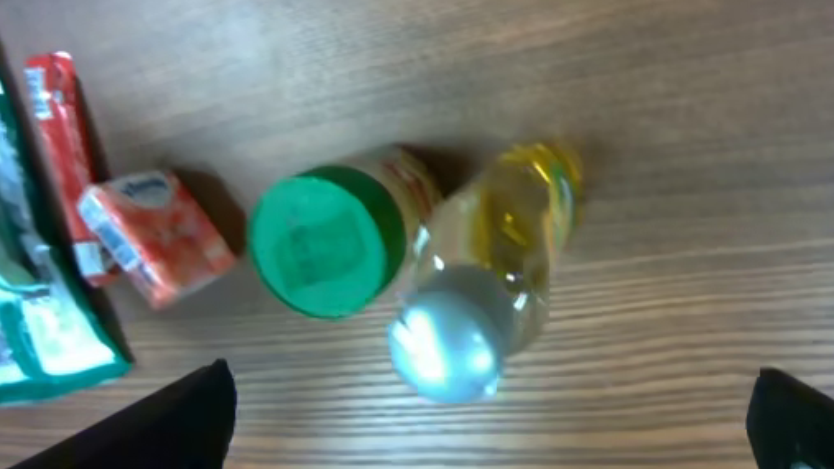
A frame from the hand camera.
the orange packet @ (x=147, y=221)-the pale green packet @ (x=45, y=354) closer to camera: the orange packet
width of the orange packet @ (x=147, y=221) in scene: 0.074 meters
